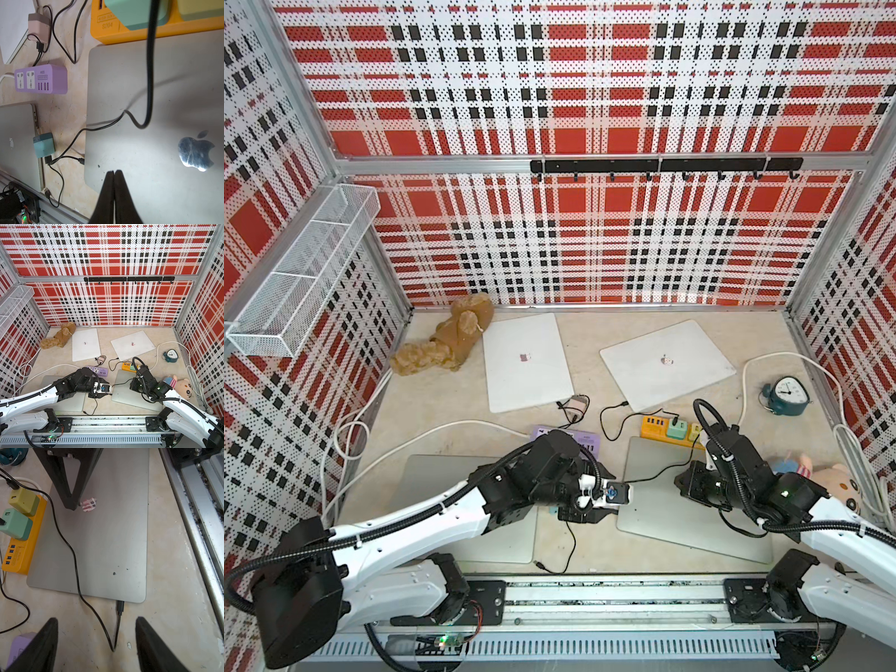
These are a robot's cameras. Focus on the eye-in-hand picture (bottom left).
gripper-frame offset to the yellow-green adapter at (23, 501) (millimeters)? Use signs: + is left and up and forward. (132, 36, 204)
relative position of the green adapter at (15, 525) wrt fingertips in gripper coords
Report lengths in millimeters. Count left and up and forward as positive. (139, 5, 173)
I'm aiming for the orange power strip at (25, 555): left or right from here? left
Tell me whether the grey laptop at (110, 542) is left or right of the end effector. right
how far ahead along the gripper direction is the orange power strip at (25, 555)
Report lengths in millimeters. 166
